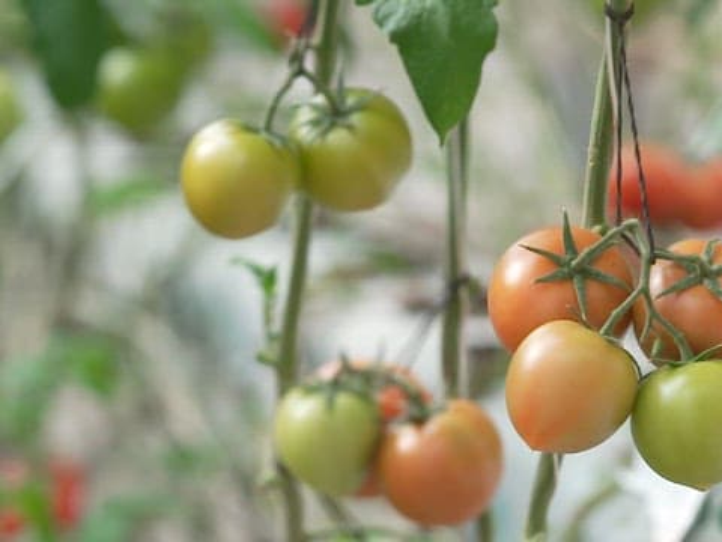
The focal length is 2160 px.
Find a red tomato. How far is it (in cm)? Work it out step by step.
Location: (551, 297)
Endpoints: (488, 300), (629, 270)
Size in the image = √((629 - 488)² + (300 - 270)²) = 144 px
True size ≈ 6.0 cm
Depth = focal length × true size / size in the image = 2160 × 6.0 / 144 = 90.0 cm
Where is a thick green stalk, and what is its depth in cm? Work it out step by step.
Location: (456, 267)
Endpoints: (453, 396), (465, 119)
Size in the image = √((465 - 453)² + (396 - 119)²) = 277 px
True size ≈ 14.9 cm
Depth = focal length × true size / size in the image = 2160 × 14.9 / 277 = 116.2 cm
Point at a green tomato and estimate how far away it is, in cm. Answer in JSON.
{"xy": [695, 422], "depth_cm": 84.9}
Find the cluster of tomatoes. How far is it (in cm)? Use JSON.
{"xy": [602, 377], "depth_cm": 85.3}
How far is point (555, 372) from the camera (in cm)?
84.9
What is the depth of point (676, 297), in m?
0.889
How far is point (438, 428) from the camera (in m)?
1.100
